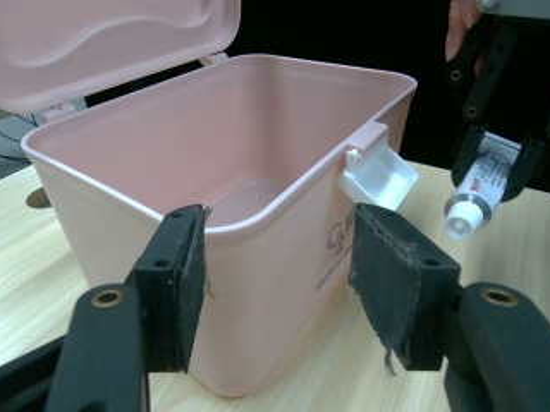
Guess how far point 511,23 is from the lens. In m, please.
Maybe 0.189 m.

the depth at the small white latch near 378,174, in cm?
Roughly 20.2 cm from the viewpoint.

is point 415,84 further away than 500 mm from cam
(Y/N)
N

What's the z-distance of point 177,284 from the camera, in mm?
72 mm or so.

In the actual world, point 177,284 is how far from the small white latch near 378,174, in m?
Roughly 0.152 m in a straight line.

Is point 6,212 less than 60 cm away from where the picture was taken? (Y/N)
Y

